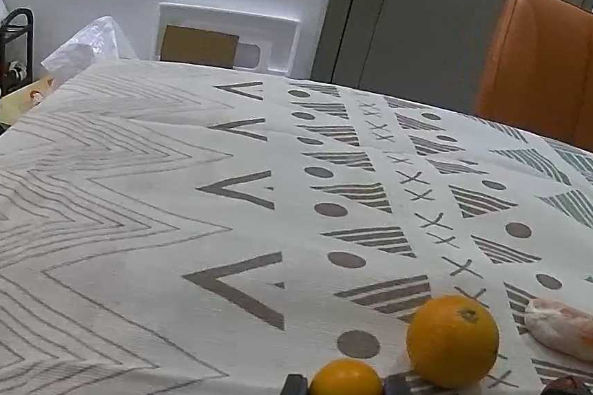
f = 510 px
What sign is the small orange fruit near (x=451, y=333)'s horizontal offset from centre if rightward counts as positive, positive or negative?
Positive
If the robot turns its camera a little to the left, does the small orange fruit near (x=451, y=333) move toward the middle of the view?
No
